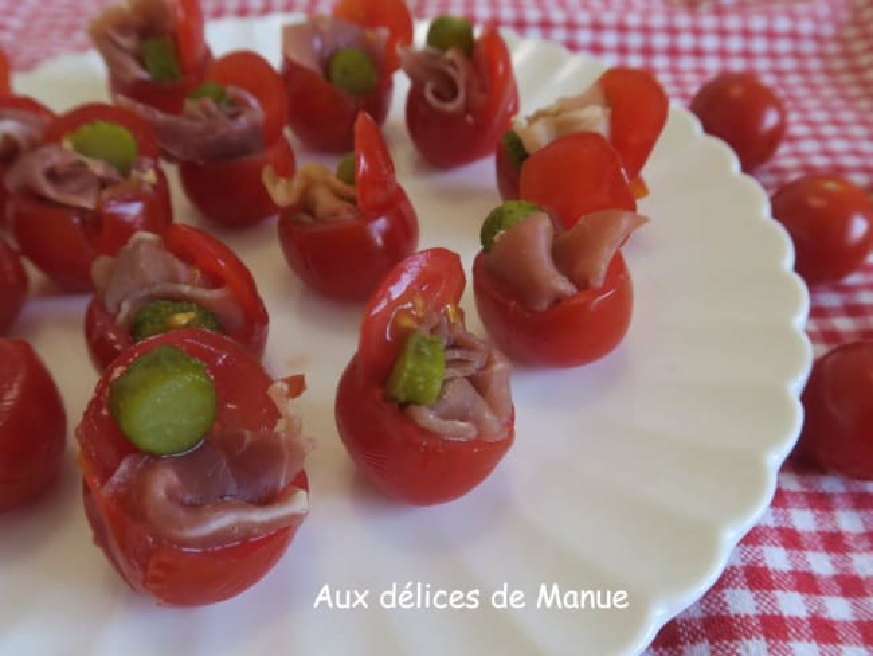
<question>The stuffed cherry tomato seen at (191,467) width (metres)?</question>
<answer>0.031</answer>
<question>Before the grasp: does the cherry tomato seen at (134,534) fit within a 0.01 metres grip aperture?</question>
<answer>no</answer>
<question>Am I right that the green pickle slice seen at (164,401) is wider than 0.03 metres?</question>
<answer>no</answer>
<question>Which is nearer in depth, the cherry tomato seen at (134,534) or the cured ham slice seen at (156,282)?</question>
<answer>cherry tomato</answer>
